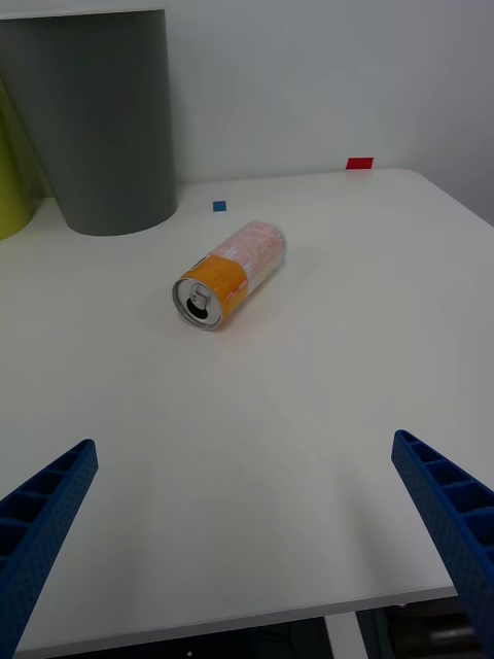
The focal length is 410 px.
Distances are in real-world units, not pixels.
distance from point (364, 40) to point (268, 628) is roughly 67.6 cm
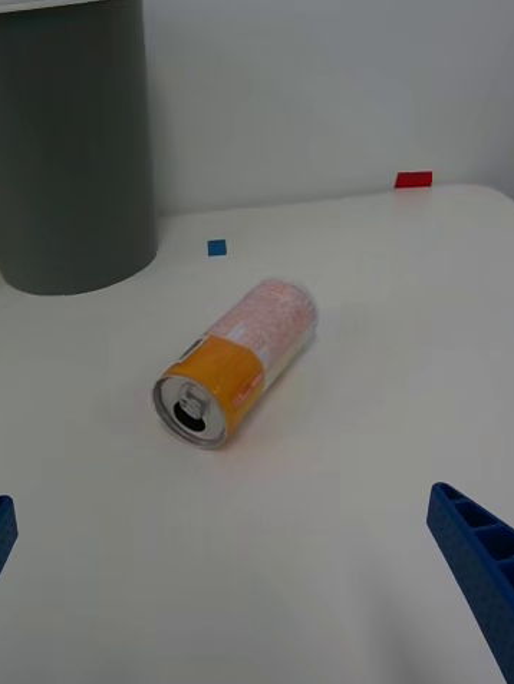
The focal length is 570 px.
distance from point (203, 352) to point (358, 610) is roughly 16.0 cm
